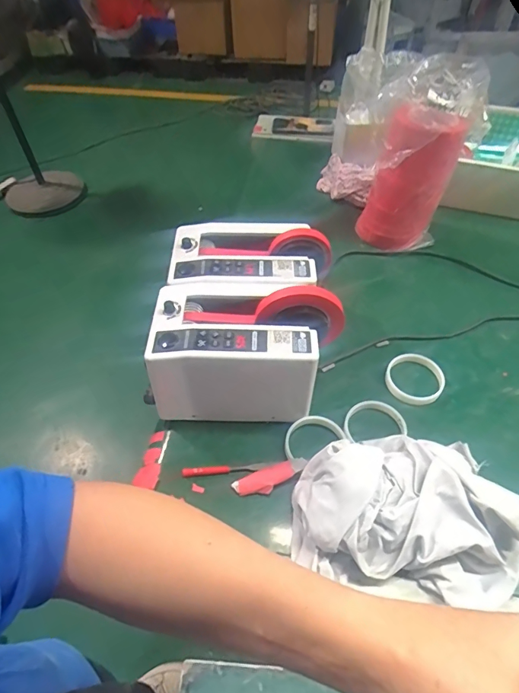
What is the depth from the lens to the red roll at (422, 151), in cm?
76.8
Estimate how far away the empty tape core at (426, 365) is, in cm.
65.2
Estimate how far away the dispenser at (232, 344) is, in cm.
59.3
